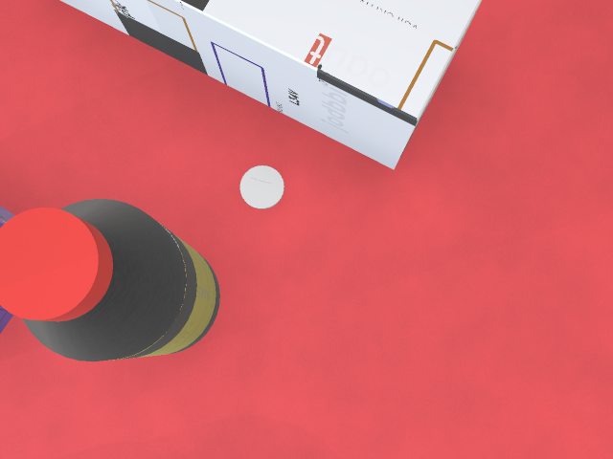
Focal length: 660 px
In this photo, of the coin seen at [261, 186] and the bottle seen at [104, 281], the one closer to the camera is the bottle.
Out of pixel [370, 383] and pixel [22, 251], the one further from the camera is pixel [370, 383].
Between pixel [258, 2] and pixel [209, 53], the one closer to the camera is pixel [258, 2].
The depth of pixel [581, 361] is 311 mm.
The distance from the camera to pixel [518, 412] is 308 mm.
